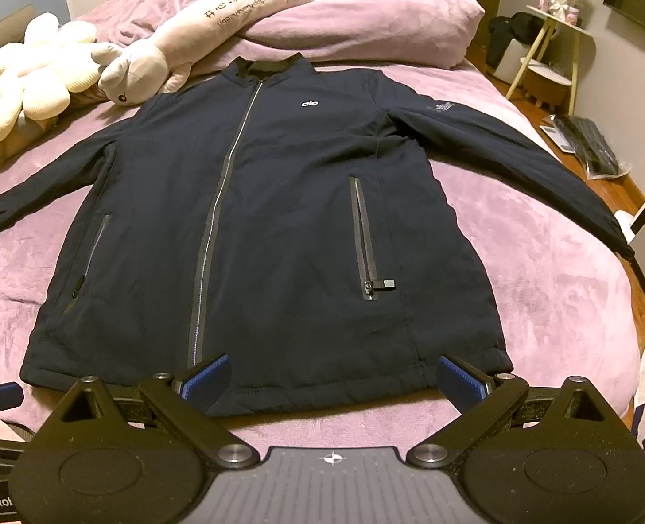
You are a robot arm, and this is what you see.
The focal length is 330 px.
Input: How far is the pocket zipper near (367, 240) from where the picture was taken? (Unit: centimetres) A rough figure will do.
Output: 34
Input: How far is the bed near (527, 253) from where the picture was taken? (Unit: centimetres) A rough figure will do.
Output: 34
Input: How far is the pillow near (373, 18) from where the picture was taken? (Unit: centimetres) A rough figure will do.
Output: 63
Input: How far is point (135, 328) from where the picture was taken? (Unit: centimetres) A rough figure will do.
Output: 28
